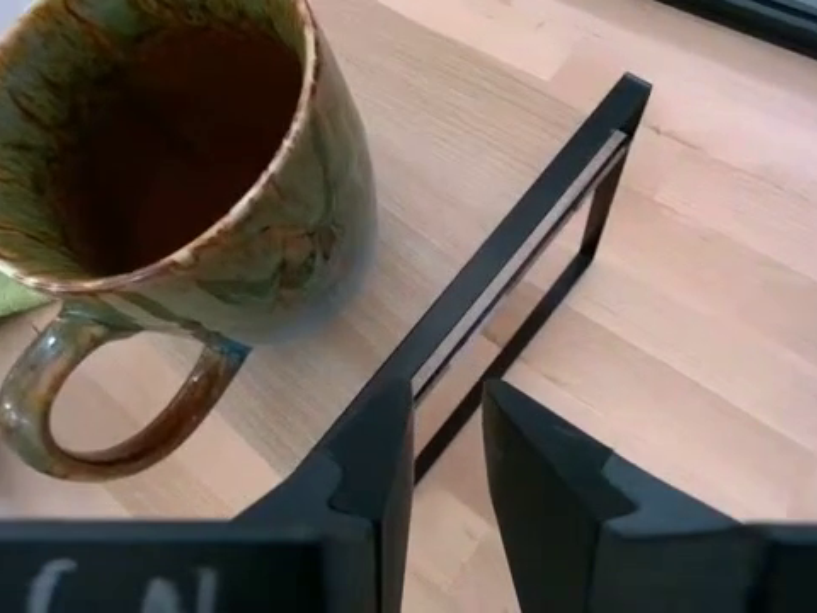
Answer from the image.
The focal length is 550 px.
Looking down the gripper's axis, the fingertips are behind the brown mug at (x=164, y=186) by 0.11 metres.
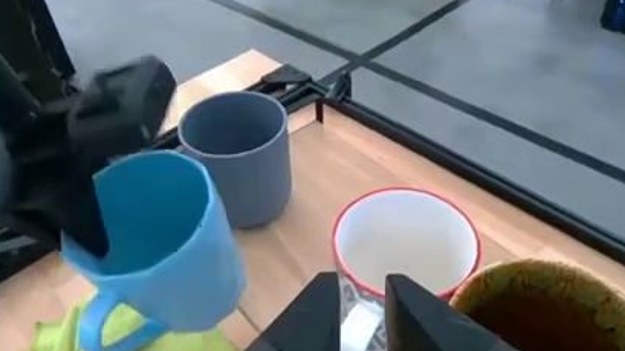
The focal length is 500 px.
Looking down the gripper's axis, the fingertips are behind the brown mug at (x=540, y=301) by 0.14 metres.
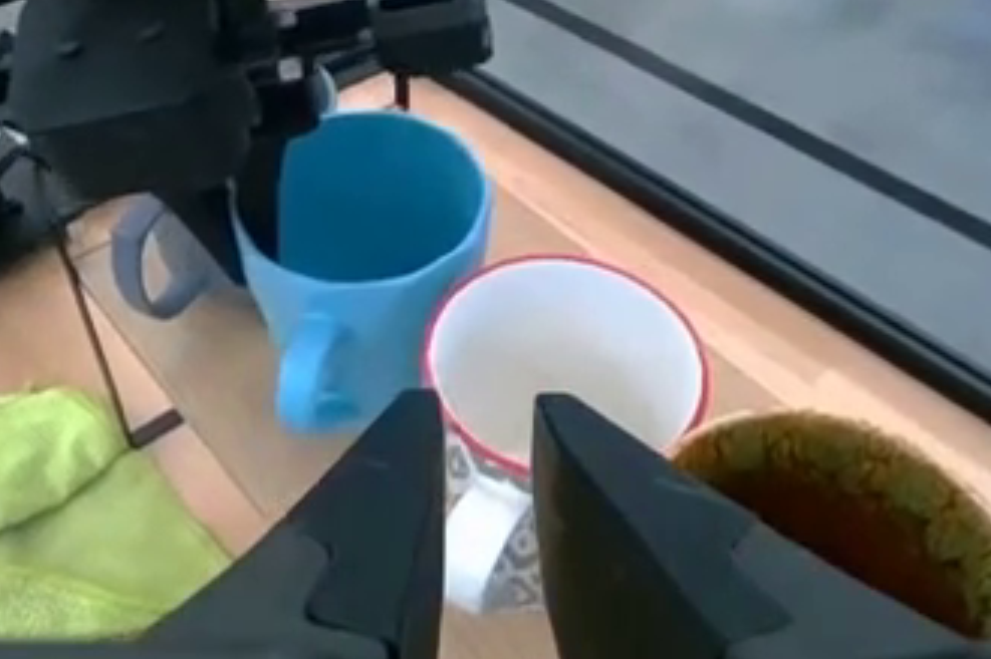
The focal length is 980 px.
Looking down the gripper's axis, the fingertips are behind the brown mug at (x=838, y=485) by 0.14 metres.
